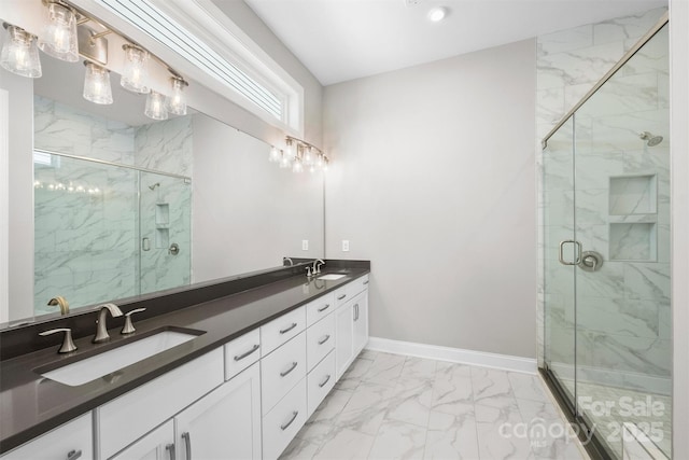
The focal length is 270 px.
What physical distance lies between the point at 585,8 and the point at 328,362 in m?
3.27

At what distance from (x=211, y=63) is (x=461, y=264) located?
2592mm

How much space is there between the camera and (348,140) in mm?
3018

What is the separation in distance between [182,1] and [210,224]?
50.9 inches

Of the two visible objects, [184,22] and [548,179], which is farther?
[548,179]

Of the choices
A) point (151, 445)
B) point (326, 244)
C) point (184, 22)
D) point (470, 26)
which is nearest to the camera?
point (151, 445)

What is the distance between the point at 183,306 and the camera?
4.88ft

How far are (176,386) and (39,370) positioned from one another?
1.27ft

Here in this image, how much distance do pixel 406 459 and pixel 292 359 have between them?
828 mm

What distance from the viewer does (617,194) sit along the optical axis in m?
1.68

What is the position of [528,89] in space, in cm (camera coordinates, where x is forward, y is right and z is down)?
(240, 161, -123)

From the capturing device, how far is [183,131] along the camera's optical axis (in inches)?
60.8

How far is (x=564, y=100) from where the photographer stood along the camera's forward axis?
2299mm

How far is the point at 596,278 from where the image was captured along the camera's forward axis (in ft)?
5.96

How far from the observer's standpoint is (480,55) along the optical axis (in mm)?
2537

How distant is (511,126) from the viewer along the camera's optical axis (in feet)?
7.98

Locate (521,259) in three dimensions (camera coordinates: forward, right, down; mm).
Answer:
(2416, 1568, 257)

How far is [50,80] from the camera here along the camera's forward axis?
102 cm

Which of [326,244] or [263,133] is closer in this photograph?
[263,133]

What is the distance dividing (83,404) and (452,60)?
130 inches

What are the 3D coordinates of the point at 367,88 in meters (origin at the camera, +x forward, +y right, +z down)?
(2.96, 0.25, -1.53)

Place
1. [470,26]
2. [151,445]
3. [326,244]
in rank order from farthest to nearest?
[326,244] → [470,26] → [151,445]

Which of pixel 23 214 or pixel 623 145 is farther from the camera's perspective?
pixel 623 145
